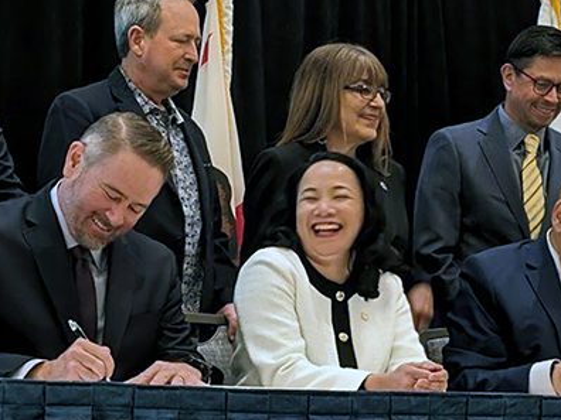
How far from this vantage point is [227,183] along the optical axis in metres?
4.47

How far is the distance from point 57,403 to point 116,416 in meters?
0.09

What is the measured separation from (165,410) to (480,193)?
2.01 m

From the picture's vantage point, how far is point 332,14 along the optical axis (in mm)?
5747

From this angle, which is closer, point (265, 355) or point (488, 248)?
point (265, 355)

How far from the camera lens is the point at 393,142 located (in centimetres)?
579

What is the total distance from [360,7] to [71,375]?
333cm

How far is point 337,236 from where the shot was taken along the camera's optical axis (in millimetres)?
3416

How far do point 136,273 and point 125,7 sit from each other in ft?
3.30

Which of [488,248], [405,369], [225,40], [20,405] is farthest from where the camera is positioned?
[225,40]

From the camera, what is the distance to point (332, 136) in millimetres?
4020

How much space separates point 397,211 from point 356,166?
592 mm

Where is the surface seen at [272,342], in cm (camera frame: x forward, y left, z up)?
(328, 2, -28)

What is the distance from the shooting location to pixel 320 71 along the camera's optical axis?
4040 mm

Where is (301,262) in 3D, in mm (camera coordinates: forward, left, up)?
(3426, -45, -114)

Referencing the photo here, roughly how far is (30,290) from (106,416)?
2.50 feet

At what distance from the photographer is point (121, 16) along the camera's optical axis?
13.2 feet

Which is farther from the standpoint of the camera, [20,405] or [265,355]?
[265,355]

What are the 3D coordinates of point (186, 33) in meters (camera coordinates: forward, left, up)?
(4.00, 0.24, 0.45)

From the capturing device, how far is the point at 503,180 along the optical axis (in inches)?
169

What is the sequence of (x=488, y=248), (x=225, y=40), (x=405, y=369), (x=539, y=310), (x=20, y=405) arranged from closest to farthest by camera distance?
(x=20, y=405), (x=405, y=369), (x=539, y=310), (x=488, y=248), (x=225, y=40)

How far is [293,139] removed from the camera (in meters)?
4.02

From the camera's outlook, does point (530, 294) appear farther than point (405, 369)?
Yes
